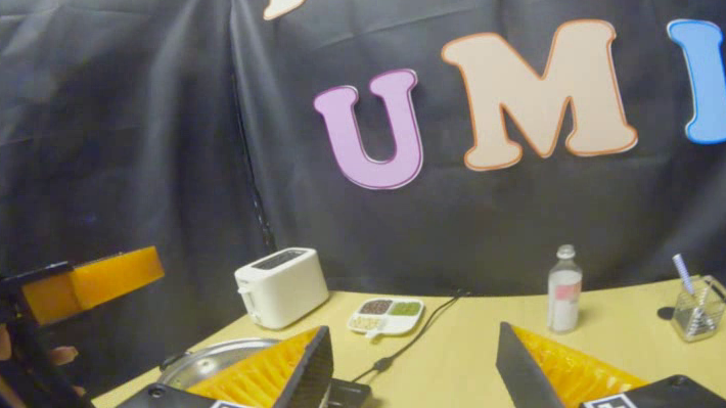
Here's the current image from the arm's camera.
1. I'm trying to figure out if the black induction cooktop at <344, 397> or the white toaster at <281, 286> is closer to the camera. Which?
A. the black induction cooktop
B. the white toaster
A
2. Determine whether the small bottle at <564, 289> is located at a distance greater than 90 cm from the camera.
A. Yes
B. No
B
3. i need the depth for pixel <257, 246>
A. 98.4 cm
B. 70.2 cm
A
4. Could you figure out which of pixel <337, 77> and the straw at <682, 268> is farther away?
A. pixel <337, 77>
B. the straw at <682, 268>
A
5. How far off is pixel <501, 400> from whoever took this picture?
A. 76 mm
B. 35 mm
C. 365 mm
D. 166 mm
C
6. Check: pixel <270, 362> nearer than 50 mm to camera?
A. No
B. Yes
A
